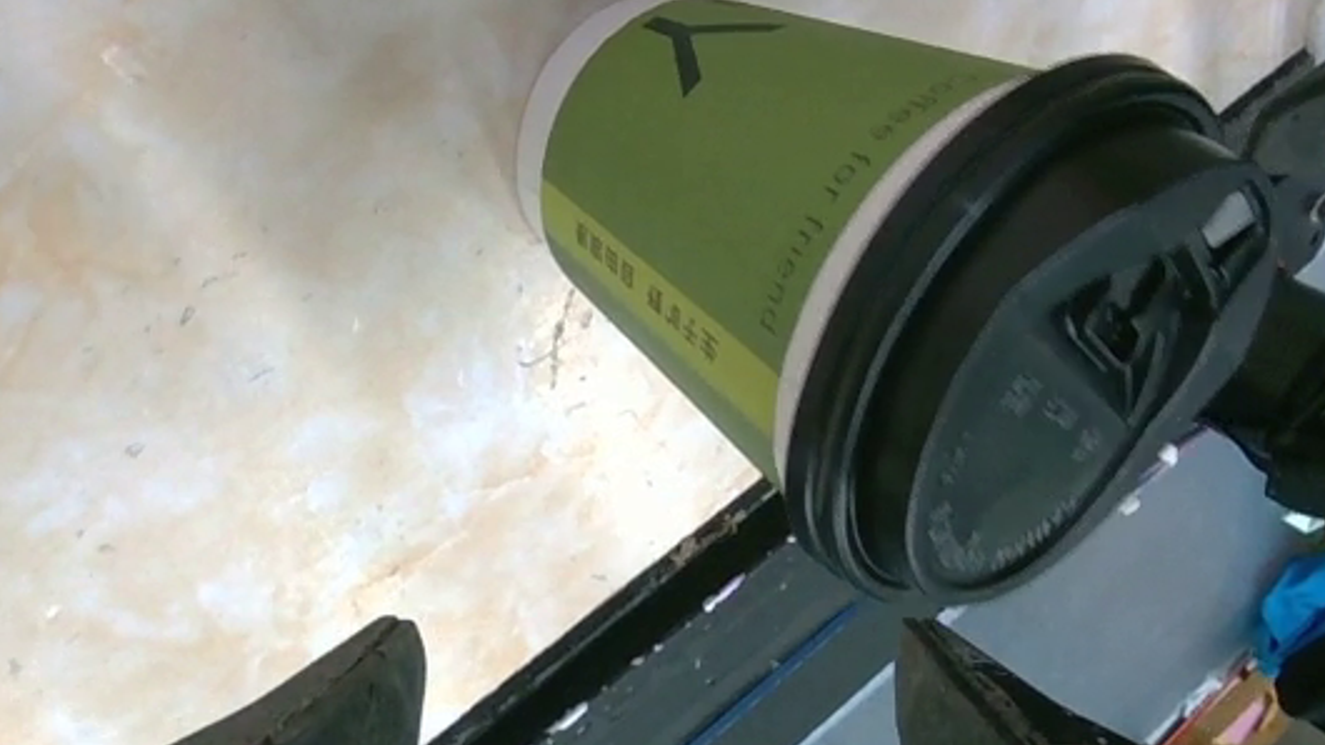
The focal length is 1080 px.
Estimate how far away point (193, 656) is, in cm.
24.1
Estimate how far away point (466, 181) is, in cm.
21.7
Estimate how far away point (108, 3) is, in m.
0.163
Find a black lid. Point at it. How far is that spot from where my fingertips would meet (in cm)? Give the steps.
Where the fingertips would meet: at (655, 638), depth ~ 14.9 cm
Black lid: at (1046, 308), depth ~ 14.4 cm
Forward = object depth - fingertip depth = 14.4 - 14.9 = -0.5 cm
Right of the fingertips ~ 5.2 cm
Down from the fingertips ~ -4.5 cm
Distance = sqrt(forward**2 + right**2 + down**2) = sqrt((-0.5)**2 + 5.2**2 + (-4.5)**2) = 6.9 cm
